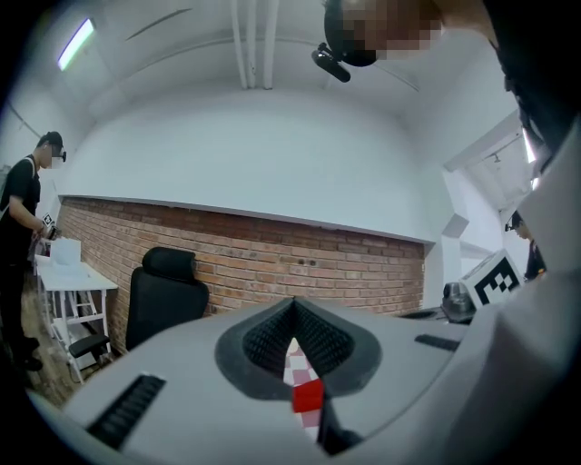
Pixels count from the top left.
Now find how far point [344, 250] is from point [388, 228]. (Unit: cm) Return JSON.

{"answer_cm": 32.6}

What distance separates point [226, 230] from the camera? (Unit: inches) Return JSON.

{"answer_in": 31.3}

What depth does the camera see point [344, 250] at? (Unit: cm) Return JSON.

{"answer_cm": 86.1}

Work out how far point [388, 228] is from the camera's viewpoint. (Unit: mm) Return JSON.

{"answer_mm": 790}

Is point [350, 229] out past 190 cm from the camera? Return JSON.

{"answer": false}

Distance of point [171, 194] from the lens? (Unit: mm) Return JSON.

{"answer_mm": 662}

